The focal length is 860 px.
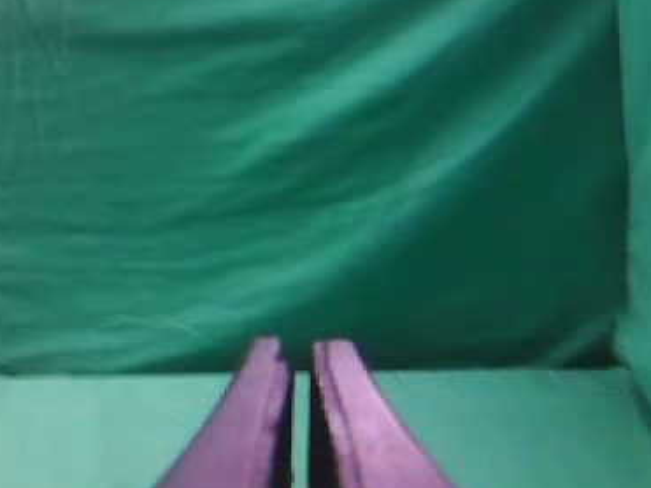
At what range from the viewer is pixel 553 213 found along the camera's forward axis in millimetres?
696

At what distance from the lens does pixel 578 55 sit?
639 mm

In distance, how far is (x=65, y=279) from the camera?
764 millimetres

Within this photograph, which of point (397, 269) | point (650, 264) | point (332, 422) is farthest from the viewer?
point (397, 269)

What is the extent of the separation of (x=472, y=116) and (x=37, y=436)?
1.382 ft

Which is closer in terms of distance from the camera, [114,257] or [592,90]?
[592,90]

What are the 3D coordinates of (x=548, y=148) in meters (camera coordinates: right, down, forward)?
(0.173, -0.074, 0.671)

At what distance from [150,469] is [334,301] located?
0.662 feet

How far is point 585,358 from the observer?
74.2 centimetres

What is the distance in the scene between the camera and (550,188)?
2.250ft

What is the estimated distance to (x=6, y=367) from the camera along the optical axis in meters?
0.791

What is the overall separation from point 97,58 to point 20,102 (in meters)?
0.079

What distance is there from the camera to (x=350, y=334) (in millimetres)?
757

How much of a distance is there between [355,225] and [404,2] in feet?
0.614

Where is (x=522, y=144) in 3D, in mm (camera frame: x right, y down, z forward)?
(153, -77, 669)

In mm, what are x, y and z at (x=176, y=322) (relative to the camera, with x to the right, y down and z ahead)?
(-131, 68, 765)

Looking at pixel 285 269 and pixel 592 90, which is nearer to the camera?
pixel 592 90

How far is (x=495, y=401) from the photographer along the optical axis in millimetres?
688

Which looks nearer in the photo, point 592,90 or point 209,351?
point 592,90

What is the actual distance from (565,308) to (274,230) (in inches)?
9.86

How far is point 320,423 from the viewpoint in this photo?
0.097 metres

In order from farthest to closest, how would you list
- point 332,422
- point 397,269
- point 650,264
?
point 397,269 > point 650,264 > point 332,422

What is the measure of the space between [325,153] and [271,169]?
0.048 m
